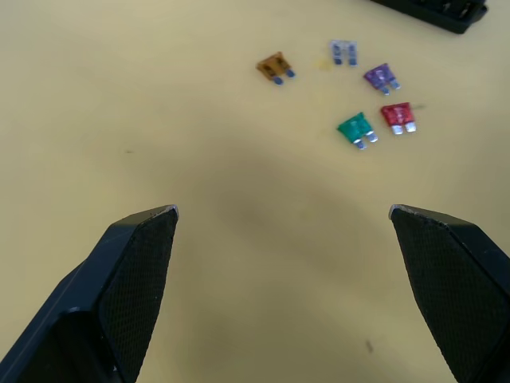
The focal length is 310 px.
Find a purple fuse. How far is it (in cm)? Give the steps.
Location: (382, 78)
Edges: (374, 68), (389, 94)
Span in pixels = sqrt((389 - 374)^2 + (94 - 68)^2) = 30 px
Real span: about 2.0 cm
Distance = focal length * real span / span in pixels = 310 * 2.0 / 30 = 20.7 cm
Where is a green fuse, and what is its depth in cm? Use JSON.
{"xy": [357, 129], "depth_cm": 18.1}
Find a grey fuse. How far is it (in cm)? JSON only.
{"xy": [343, 52], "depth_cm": 20.9}
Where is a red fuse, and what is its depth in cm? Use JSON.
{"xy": [398, 116], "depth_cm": 18.8}
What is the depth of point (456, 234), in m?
0.071
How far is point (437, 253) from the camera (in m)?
0.077
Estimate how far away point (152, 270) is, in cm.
8.1
